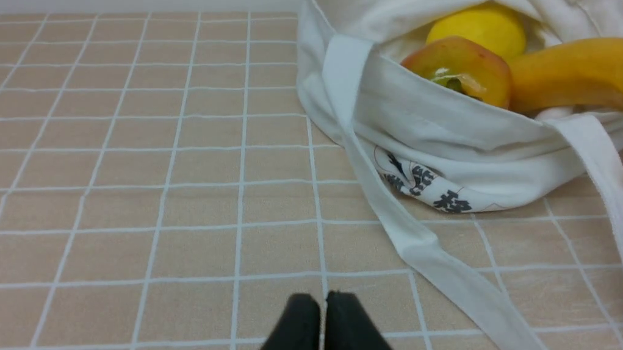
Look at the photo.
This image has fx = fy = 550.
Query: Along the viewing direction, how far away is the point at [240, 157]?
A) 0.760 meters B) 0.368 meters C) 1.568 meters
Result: B
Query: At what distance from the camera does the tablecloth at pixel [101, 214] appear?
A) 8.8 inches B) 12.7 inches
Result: B
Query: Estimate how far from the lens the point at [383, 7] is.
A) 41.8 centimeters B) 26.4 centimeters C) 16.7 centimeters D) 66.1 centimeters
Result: A
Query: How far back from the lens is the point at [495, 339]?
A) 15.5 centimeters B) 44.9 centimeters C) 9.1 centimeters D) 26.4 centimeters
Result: D
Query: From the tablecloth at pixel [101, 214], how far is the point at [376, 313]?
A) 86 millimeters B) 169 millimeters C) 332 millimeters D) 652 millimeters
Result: B
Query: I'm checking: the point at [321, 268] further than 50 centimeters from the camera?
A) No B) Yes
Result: A
